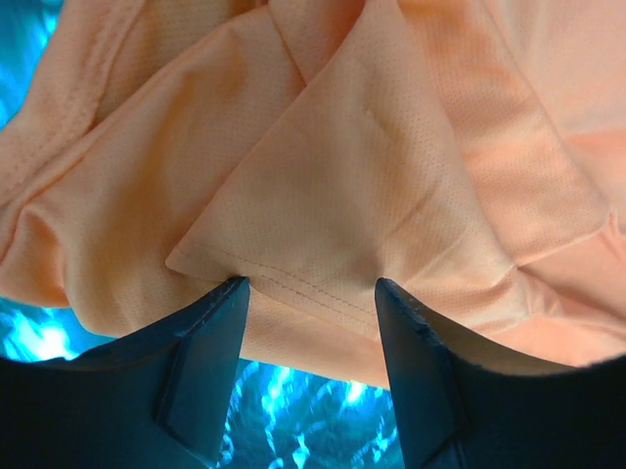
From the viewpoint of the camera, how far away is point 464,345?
0.273ft

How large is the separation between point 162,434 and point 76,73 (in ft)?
0.315

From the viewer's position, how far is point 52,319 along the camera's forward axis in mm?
135

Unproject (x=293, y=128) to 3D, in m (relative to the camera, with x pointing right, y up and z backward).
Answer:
(-0.007, 0.036, -0.124)

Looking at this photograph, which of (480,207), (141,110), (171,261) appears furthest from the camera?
(480,207)

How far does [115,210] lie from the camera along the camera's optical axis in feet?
0.398

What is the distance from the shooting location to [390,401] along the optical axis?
9.55 inches

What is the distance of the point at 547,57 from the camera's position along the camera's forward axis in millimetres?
147

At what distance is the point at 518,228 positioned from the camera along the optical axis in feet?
0.587

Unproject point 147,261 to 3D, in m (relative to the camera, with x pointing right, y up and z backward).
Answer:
(-0.059, -0.008, -0.134)

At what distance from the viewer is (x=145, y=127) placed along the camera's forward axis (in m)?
0.115

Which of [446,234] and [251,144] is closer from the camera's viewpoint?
[251,144]

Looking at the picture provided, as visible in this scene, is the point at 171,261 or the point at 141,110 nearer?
the point at 141,110

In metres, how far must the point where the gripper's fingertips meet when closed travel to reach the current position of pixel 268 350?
0.037

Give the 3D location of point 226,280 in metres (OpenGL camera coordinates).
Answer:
(-0.033, -0.016, -0.143)

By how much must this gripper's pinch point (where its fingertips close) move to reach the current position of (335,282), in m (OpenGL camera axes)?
(0.010, 0.002, -0.003)

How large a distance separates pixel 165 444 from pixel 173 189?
0.265 feet

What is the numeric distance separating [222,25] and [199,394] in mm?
103

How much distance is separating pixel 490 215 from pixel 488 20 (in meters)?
0.081

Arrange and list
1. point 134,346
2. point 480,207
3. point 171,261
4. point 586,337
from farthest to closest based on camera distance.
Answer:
point 586,337 → point 480,207 → point 171,261 → point 134,346

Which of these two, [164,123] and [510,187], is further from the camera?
[510,187]

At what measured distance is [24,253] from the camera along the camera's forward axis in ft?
0.388

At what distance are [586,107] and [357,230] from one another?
116 millimetres

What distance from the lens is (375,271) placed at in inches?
6.12

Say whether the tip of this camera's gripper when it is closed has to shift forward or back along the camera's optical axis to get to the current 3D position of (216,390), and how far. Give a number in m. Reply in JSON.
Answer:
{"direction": "back", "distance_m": 0.038}

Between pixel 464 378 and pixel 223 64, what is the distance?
0.107 meters

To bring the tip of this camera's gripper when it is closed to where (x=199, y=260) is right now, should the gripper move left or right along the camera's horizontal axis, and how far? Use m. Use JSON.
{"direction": "left", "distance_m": 0.039}
